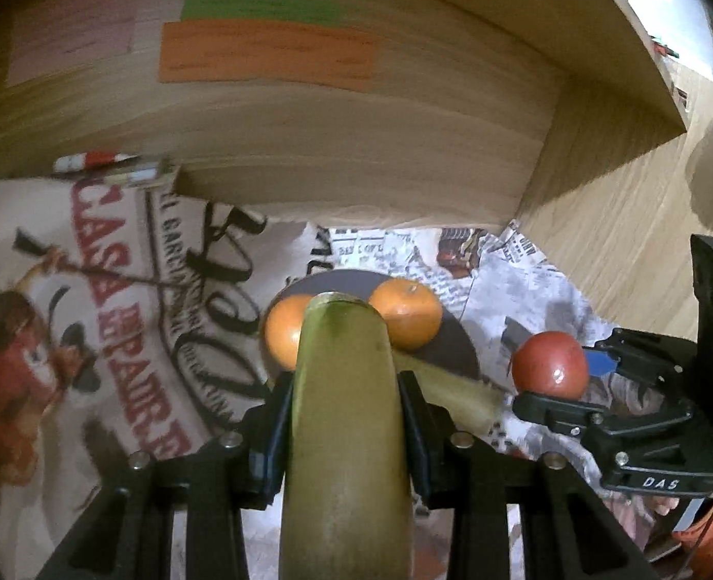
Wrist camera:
I'm trying to figure out if the spot at (451,381) or the spot at (533,76) is closer to the camera. Which?
spot at (451,381)

For this image, determine the depth of the spot at (417,439). [metres]
0.077

How much extra distance from the camera does the spot at (348,176) have compared with the spot at (399,474)? [metres]
0.264

Checking: how far is the spot at (216,407) from my camera right now? [metres]
0.202

Need depth of the spot at (422,142) from the camera. [metres]
0.343

How far is it from the spot at (216,407) over to the spot at (451,381)? [metres]
0.169

